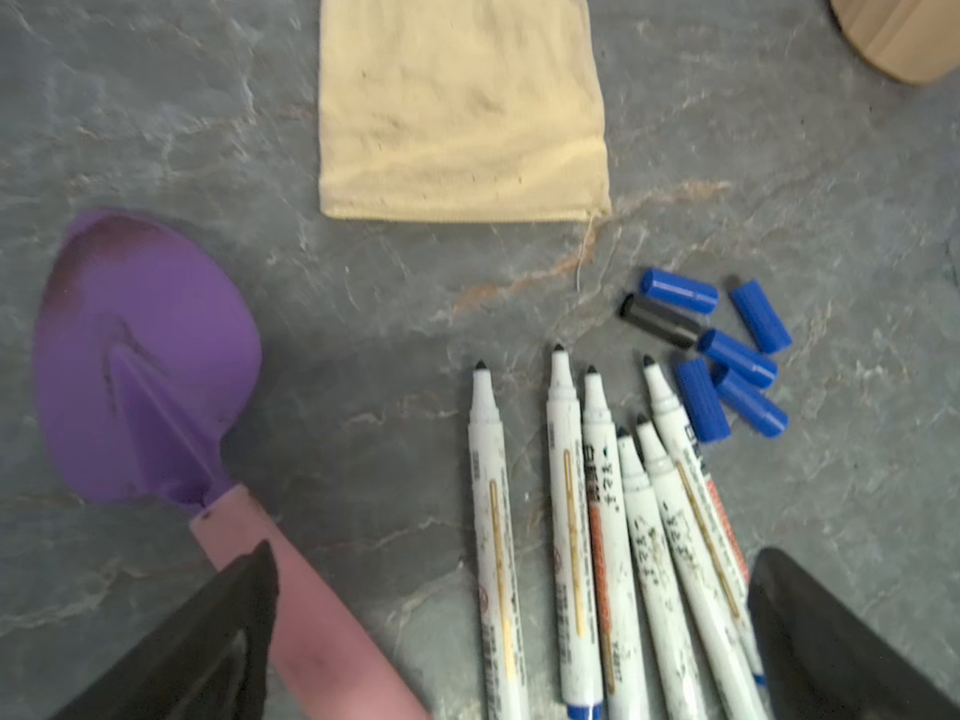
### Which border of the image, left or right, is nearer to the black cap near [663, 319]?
right

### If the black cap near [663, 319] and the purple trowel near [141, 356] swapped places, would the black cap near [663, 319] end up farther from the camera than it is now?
no

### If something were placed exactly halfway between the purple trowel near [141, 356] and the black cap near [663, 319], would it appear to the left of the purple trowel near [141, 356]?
no

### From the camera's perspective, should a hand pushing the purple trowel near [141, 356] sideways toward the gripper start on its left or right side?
left

